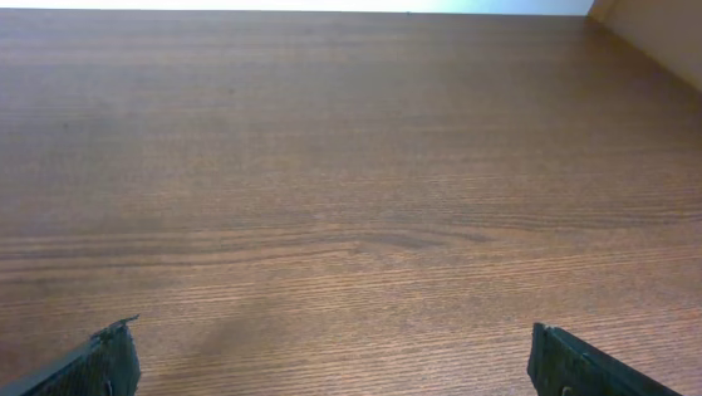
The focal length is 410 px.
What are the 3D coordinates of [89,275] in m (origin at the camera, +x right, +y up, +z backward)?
(-0.163, -0.049, -0.247)

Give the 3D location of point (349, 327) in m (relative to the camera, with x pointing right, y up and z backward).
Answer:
(-0.001, -0.077, -0.243)

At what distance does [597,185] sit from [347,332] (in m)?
0.267

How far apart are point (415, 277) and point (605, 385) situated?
0.204m

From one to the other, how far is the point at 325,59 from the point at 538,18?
1.244 feet

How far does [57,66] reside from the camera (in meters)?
0.410

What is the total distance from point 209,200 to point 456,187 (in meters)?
0.198

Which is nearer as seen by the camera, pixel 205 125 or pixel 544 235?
pixel 544 235

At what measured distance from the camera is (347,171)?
0.341 meters

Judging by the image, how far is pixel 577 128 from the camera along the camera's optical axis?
16.74 inches

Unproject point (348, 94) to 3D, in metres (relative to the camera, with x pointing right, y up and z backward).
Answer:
(-0.003, 0.108, -0.426)

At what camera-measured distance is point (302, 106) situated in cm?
40.3

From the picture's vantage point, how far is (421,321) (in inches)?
9.89

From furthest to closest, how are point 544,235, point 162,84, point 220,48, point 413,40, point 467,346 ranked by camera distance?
point 413,40 → point 220,48 → point 162,84 → point 544,235 → point 467,346

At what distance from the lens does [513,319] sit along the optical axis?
0.851 feet

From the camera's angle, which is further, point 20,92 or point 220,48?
point 220,48

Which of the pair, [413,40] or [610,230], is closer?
[610,230]

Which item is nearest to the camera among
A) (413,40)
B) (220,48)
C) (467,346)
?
(467,346)

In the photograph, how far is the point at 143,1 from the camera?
1.713ft

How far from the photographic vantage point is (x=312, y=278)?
0.264m

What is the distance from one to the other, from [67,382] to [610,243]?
1.148 feet

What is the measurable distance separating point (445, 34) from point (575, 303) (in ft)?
1.343

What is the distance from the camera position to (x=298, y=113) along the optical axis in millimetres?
393
